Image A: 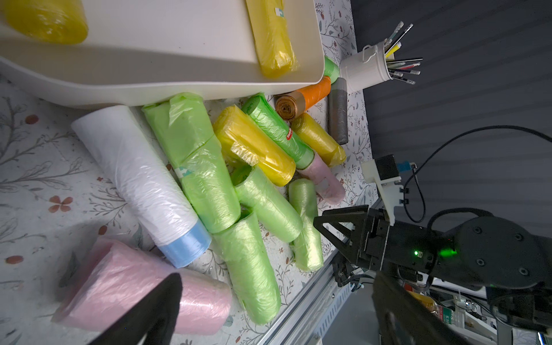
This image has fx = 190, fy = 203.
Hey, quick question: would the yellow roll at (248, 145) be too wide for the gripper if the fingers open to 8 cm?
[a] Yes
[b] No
b
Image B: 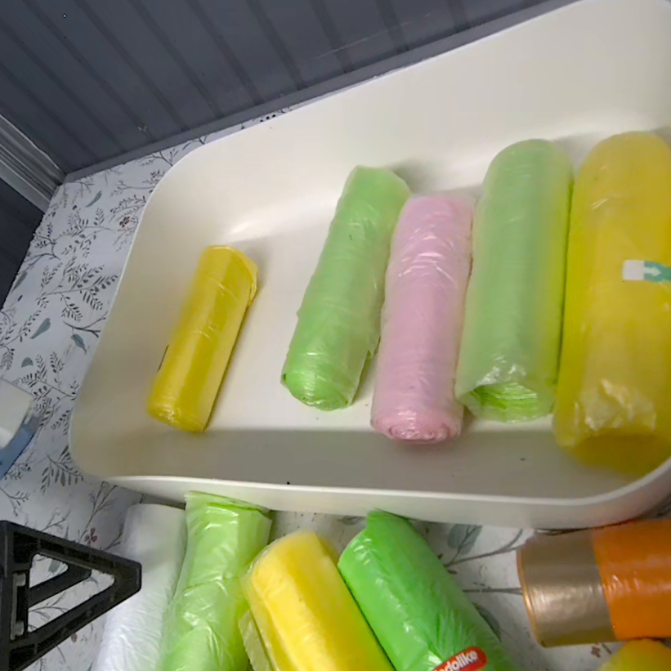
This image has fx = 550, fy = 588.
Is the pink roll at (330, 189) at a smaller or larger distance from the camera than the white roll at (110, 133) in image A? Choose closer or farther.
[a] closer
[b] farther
b
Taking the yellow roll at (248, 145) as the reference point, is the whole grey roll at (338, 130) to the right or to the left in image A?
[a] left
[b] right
b
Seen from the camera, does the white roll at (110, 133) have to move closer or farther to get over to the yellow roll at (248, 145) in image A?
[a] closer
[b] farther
b
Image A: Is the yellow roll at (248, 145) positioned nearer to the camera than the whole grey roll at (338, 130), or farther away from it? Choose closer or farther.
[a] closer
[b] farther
a
